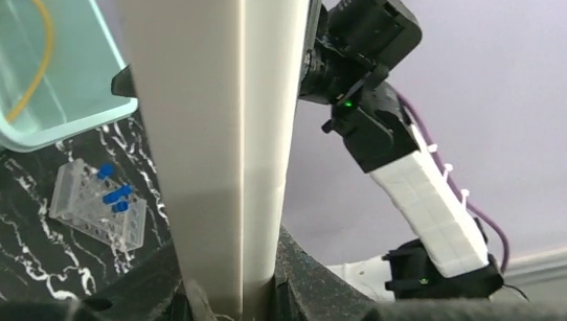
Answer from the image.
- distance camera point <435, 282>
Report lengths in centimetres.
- 54.1 centimetres
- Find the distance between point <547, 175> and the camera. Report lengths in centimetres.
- 78.9 centimetres
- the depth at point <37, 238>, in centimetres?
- 50.2 centimetres
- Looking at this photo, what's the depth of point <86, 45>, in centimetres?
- 51.3 centimetres
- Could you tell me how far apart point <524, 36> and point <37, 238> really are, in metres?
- 0.733 metres
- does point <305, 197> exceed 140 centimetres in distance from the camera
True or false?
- false
